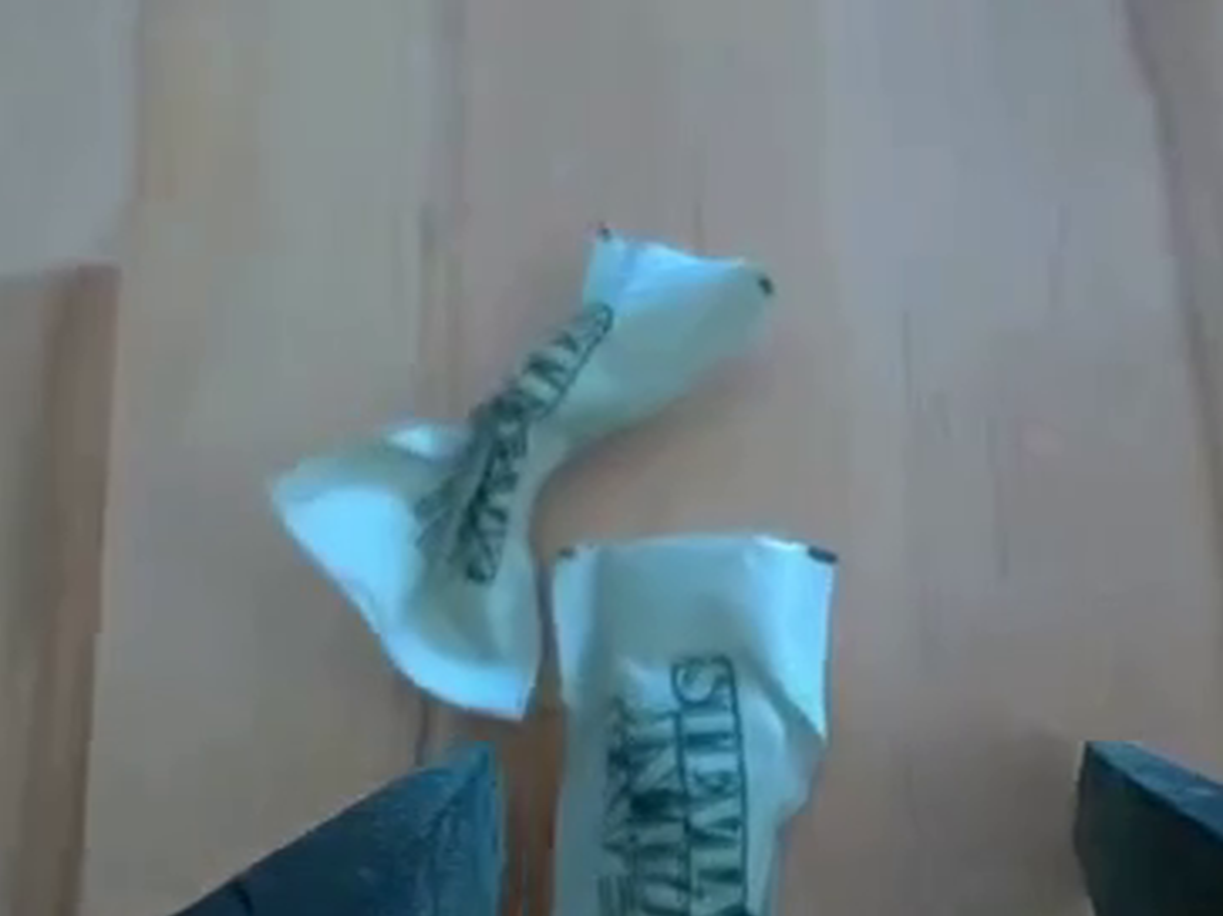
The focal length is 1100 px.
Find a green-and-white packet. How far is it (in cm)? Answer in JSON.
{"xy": [409, 506], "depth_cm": 11.1}
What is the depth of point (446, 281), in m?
0.128
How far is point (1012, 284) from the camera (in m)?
0.118
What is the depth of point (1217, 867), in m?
0.082
